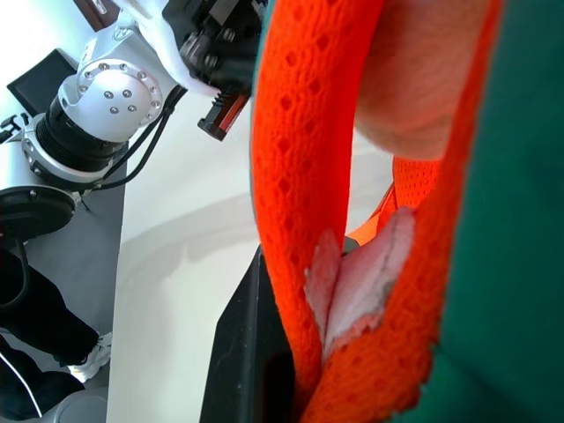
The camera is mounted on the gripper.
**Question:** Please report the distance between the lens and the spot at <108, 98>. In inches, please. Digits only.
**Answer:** 8.6

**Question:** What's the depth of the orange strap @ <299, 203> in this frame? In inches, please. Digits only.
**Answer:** 2.1

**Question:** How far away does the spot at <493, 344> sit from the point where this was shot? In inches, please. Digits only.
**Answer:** 1.8

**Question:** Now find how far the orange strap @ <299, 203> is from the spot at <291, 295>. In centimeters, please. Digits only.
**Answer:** 1.5

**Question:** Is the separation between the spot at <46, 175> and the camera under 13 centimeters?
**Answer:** no

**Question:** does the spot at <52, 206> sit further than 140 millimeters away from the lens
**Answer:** yes

